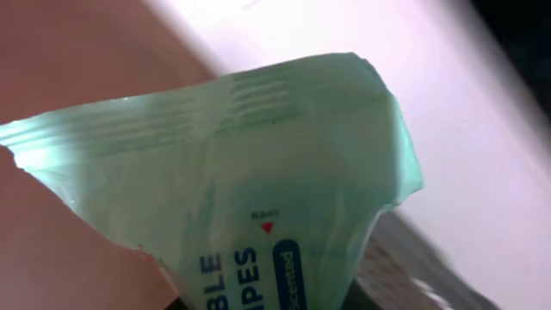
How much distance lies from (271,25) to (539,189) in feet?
1.716

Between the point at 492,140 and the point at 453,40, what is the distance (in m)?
0.175

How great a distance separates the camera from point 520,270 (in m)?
0.562

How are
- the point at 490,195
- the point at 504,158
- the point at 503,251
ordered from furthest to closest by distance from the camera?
the point at 503,251 > the point at 490,195 > the point at 504,158

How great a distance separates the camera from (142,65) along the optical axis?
1.660ft

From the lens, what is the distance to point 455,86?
41.8 cm

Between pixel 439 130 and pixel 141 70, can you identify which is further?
pixel 141 70

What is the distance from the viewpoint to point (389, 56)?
42.7 cm

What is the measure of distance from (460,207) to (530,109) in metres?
0.218

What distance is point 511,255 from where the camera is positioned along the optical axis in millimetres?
548

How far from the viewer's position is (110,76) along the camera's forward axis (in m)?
0.464

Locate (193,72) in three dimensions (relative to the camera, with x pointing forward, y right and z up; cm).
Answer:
(56.8, -17.2, 16.9)

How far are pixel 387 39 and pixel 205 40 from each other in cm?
35.0

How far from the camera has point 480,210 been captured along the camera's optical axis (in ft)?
1.706

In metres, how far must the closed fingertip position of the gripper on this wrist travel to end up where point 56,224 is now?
0.385

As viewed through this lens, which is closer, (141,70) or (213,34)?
(141,70)

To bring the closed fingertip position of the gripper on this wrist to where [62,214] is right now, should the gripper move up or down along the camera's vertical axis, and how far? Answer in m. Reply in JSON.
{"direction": "down", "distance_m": 0.043}

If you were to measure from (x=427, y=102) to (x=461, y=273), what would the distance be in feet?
1.473

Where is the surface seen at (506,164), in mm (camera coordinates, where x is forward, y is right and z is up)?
(453, 375, -15)

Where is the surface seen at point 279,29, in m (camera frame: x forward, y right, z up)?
(0.480, 0.003, 0.217)

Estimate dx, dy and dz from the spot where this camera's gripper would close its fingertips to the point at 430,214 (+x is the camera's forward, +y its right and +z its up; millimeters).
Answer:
(481, 319, -89)

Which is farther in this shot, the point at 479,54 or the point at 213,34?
the point at 213,34

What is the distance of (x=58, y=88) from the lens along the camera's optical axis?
0.411m

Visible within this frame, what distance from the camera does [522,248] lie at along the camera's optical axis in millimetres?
529

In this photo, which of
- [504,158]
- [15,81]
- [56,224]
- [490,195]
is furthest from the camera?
[490,195]

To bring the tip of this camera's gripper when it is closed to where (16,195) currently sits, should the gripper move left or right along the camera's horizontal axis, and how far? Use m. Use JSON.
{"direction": "left", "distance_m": 0.320}

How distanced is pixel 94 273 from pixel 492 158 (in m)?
0.619
